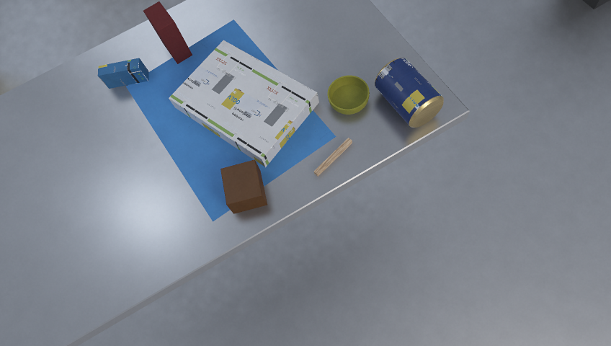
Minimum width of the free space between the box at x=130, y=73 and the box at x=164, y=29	58 mm
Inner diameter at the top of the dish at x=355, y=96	72 mm
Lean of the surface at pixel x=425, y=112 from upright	1 degree
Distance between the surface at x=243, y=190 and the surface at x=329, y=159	163 mm
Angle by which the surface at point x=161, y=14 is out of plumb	90 degrees
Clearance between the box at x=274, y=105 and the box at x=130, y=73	95 mm
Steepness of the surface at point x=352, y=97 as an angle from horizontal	0 degrees
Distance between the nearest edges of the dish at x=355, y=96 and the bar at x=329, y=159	49 mm
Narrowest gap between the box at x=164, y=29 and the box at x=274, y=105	59 mm
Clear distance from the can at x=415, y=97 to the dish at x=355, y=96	12 mm
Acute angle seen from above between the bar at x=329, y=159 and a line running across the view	45 degrees
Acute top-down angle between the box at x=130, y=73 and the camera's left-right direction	8 degrees
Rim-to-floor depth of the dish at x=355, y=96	20 mm
